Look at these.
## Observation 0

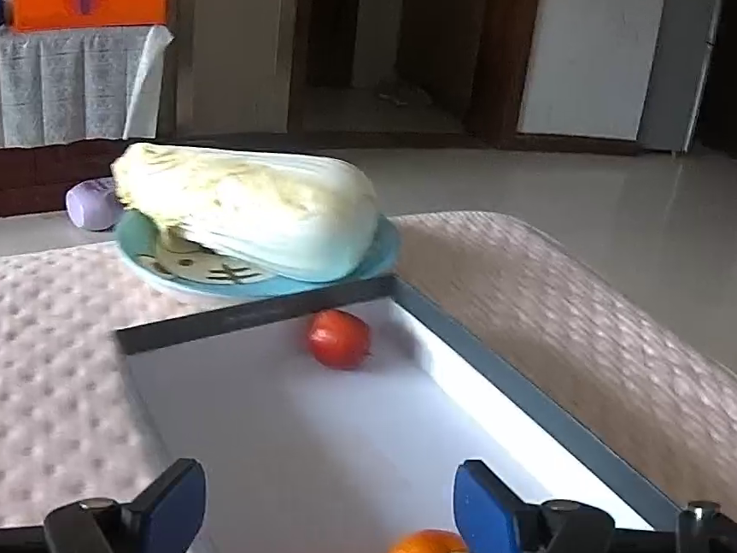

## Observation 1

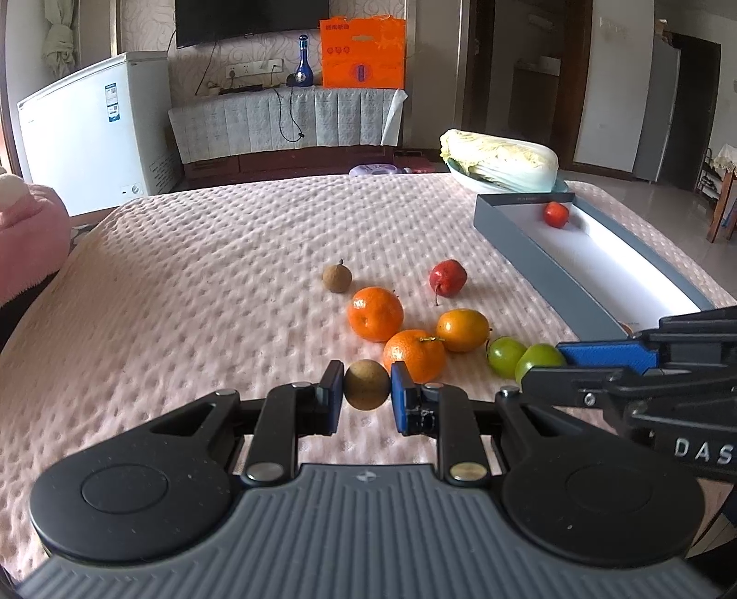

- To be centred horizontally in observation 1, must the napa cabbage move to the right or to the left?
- left
